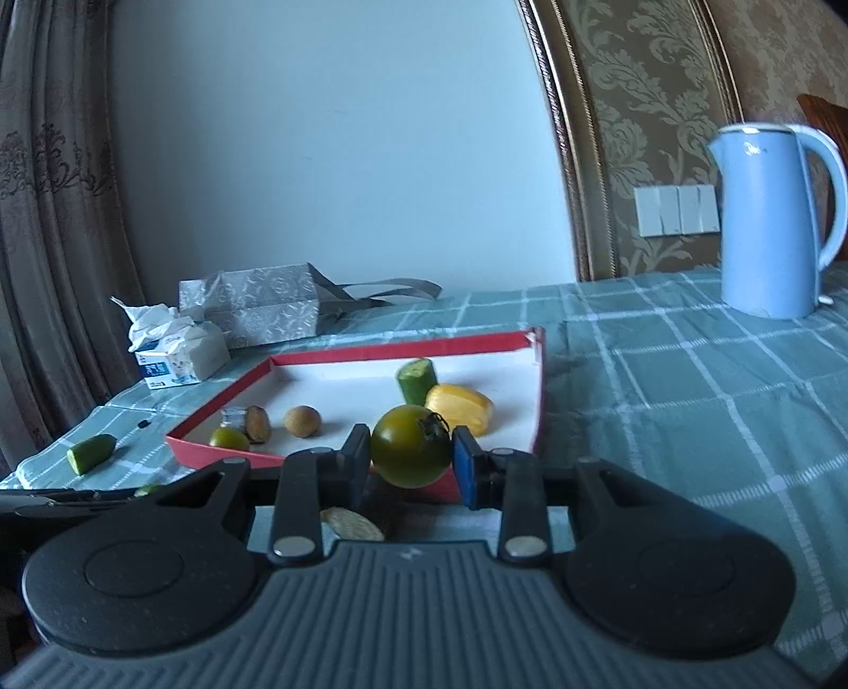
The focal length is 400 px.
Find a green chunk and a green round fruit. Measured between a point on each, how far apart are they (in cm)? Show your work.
Green chunk: at (416, 376), depth ~ 32.4 cm
Green round fruit: at (411, 441), depth ~ 12.5 cm
Difference in the image plane ~ 0.6 cm
Depth difference = 32.4 - 12.5 = 19.9 cm
Distance = sqrt(difference in the image plane**2 + depth difference**2) = sqrt(0.6**2 + 19.9**2) = 19.9 cm
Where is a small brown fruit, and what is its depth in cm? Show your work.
Location: (301, 422)
Edges: (290, 409), (314, 433)
Apparent size = sqrt((314 - 290)**2 + (433 - 409)**2) = 34 px
True size ~ 2.9 cm
Distance from the camera = focal length * true size / apparent size = 400 * 2.9 / 34 = 34.1 cm
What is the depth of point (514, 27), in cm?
57.5
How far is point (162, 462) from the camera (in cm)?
32.6
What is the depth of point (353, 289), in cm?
73.7
